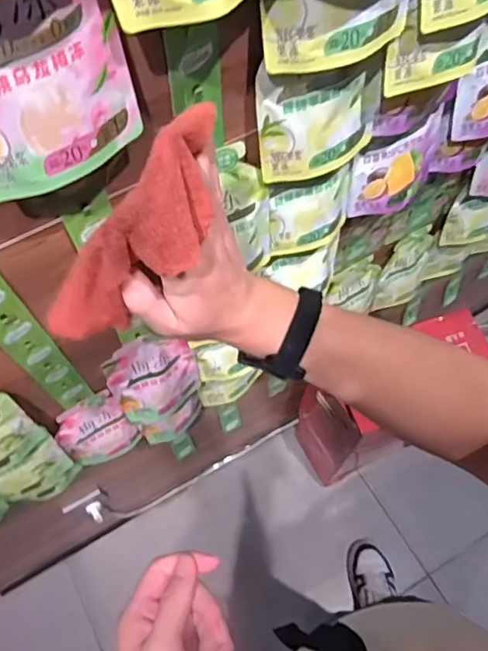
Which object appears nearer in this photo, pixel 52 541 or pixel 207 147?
pixel 207 147

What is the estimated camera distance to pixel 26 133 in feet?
1.228

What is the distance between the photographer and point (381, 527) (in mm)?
1511

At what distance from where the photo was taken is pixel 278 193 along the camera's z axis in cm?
61.8

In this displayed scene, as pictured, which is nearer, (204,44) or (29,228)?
(204,44)

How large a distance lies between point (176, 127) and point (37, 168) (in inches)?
4.93

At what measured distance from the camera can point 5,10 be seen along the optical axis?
0.320 metres

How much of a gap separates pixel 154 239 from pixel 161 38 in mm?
174

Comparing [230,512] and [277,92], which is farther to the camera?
[230,512]

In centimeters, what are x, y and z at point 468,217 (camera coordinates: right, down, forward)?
(37.5, -18.0, 95.1)

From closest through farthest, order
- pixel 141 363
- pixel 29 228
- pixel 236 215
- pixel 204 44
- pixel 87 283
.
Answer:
pixel 87 283, pixel 204 44, pixel 29 228, pixel 236 215, pixel 141 363

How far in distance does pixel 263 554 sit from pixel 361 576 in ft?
0.909

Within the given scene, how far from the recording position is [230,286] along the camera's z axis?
0.435 m

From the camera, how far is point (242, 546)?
156.6 centimetres

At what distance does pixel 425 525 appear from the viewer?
1.469 m

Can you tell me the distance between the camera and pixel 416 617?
0.671 meters

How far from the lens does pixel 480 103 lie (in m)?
0.641

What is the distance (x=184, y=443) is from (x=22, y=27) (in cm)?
98.3

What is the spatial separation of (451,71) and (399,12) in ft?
0.318

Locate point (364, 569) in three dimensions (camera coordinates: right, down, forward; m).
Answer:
(0.293, 0.593, 1.410)

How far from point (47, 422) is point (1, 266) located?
1.172 ft

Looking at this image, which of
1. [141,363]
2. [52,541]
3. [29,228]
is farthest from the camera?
[52,541]

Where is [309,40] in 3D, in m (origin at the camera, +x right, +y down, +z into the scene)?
(0.051, -0.222, 0.438)
